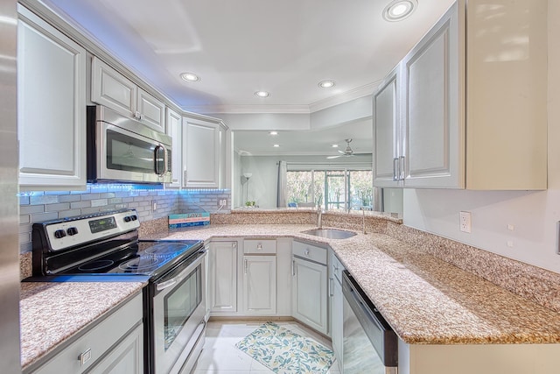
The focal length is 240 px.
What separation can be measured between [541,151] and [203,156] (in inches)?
97.0

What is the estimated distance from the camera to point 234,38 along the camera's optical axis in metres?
1.61

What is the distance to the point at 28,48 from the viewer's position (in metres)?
0.98

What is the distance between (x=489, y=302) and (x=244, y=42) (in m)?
1.95

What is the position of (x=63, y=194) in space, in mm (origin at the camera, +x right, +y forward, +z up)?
(-1315, 1448, -48)

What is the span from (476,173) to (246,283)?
81.0 inches

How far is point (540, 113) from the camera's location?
90 cm

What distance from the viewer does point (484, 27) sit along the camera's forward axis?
2.92ft

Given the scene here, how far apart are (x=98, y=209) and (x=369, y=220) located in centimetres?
228

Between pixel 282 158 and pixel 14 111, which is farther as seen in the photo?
pixel 282 158

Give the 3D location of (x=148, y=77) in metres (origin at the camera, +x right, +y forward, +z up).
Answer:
(-1.21, 2.19, 1.01)

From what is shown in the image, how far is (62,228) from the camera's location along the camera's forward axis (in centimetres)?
133

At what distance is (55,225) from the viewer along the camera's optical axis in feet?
4.27

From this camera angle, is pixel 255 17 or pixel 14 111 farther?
pixel 255 17

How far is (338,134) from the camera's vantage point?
14.1 ft

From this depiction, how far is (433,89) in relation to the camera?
105cm

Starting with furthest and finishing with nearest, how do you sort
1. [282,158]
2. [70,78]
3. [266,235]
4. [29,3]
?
[282,158]
[266,235]
[70,78]
[29,3]

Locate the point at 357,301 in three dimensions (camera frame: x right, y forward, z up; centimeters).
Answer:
(39, 119, -57)

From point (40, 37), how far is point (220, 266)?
1.99 m

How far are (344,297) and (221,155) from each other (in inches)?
78.6

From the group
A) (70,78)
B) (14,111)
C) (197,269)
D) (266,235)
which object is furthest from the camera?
(266,235)

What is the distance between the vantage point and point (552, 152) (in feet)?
2.91

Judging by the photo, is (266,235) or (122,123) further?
(266,235)
